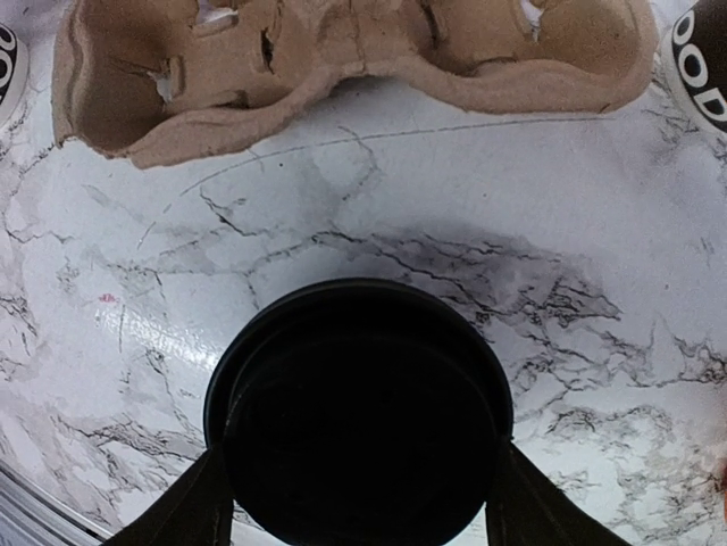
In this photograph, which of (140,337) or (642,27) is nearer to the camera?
(642,27)

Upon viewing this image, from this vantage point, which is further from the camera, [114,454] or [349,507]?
[114,454]

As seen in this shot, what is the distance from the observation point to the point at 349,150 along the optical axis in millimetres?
143

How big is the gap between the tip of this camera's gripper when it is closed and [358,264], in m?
0.075

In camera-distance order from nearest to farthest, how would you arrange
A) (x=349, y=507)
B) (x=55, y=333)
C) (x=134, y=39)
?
(x=349, y=507) → (x=134, y=39) → (x=55, y=333)

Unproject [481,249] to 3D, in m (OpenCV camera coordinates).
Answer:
(0.048, -0.008, 0.144)

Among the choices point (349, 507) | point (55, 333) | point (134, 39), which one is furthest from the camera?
point (55, 333)

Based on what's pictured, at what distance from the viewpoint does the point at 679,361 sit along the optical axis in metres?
0.145

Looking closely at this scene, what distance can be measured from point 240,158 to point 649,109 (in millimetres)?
184

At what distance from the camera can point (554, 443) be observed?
15.0 centimetres

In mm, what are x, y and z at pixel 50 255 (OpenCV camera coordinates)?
(-147, -7, 151)

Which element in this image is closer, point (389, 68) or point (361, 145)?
point (389, 68)

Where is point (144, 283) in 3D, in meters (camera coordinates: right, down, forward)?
(-0.089, 0.006, 0.150)

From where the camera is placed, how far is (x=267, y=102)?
139 millimetres

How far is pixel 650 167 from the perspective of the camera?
0.455 feet

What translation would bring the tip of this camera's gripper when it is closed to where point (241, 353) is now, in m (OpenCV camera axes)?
(-0.031, -0.030, 0.006)

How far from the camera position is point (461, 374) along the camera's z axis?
8.9 centimetres

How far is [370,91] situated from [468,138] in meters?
0.042

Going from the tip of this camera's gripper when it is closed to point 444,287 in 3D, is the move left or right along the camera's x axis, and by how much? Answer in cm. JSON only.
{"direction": "right", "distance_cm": 3.3}

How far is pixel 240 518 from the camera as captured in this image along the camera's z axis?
15.7cm

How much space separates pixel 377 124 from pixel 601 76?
8.3cm

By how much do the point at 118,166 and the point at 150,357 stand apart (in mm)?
85

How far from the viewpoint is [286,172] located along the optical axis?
144 millimetres

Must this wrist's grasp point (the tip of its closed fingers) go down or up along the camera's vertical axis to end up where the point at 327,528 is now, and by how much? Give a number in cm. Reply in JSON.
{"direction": "down", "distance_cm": 1.9}

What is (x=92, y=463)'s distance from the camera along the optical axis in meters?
0.159

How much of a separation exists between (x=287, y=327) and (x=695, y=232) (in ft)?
0.624

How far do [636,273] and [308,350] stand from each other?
14.7 cm
